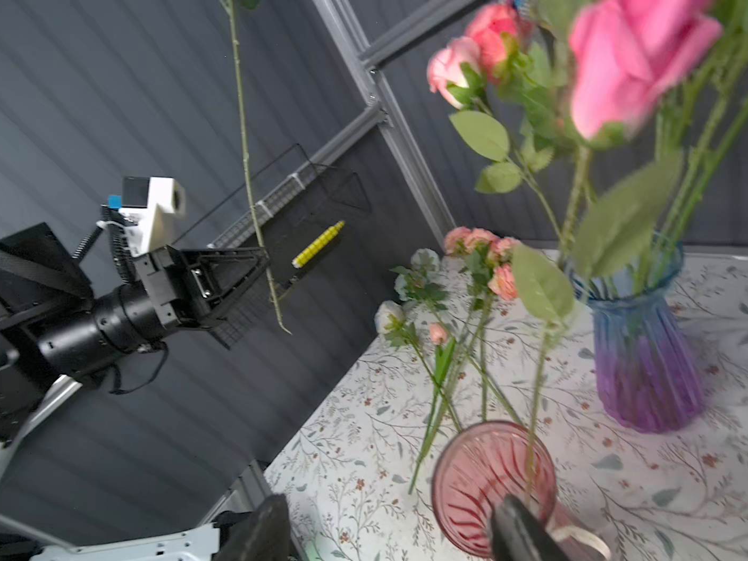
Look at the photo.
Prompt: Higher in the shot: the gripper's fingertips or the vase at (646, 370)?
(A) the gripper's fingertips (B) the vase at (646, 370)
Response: B

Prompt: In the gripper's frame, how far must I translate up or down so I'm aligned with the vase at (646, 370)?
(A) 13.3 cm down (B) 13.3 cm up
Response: A

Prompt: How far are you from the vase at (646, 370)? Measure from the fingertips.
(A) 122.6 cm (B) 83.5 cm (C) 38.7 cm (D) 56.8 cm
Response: C

